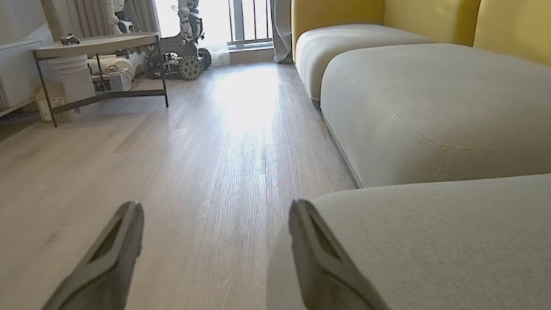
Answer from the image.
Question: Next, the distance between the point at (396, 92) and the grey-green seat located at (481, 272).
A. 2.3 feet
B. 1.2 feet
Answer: A

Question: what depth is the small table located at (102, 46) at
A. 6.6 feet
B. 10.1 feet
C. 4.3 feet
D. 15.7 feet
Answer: A

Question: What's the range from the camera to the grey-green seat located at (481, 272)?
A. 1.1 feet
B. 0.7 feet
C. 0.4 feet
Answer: A

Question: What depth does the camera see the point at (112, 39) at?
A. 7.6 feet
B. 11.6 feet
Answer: A

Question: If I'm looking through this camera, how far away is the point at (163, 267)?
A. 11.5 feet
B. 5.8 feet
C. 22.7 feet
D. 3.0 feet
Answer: D

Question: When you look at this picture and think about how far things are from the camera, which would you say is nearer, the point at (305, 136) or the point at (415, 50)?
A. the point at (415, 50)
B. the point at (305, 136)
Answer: A

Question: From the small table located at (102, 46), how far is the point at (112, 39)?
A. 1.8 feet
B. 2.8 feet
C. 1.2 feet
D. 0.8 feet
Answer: C

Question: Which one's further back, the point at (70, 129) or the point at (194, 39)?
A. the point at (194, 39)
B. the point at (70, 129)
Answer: A

